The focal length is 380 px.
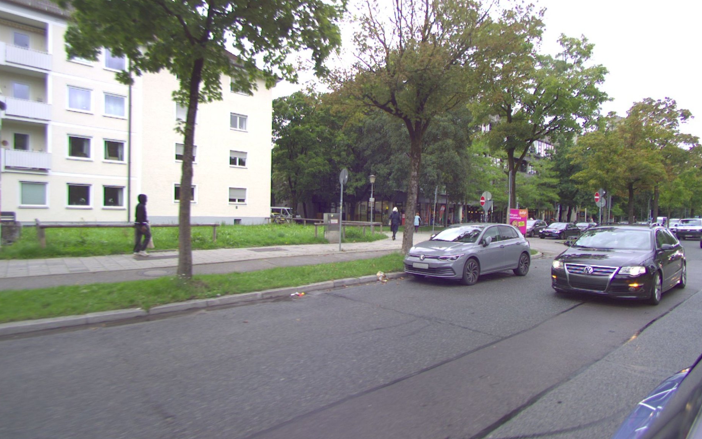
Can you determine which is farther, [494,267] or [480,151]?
[480,151]

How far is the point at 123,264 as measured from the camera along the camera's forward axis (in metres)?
9.51

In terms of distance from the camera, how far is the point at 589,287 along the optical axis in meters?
7.10

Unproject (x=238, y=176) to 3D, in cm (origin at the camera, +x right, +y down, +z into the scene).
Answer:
(-921, -341, 3088)

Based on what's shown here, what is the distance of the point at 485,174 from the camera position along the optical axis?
131ft

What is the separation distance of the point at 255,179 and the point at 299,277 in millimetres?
24632

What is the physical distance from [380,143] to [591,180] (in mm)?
17252

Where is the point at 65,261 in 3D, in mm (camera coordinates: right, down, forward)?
(-7344, 1049, 9676)

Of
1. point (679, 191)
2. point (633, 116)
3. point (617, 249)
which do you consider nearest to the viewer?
point (617, 249)

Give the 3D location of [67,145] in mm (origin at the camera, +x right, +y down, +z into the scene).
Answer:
(-20530, -5169, 27212)

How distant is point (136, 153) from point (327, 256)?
66.6ft

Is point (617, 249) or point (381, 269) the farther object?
point (381, 269)

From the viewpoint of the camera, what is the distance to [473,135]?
678 inches

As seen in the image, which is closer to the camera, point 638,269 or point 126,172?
point 638,269

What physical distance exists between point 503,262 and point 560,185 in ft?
183

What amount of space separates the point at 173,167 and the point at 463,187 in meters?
23.1

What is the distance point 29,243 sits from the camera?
11093 mm

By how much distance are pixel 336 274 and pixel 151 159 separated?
22.5 metres

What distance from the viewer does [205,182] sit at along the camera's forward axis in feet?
95.4

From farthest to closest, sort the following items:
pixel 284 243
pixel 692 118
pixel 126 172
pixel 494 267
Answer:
1. pixel 692 118
2. pixel 126 172
3. pixel 284 243
4. pixel 494 267

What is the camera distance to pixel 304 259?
37.3 ft

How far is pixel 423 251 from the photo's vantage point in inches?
370

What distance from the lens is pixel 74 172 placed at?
23.5 m
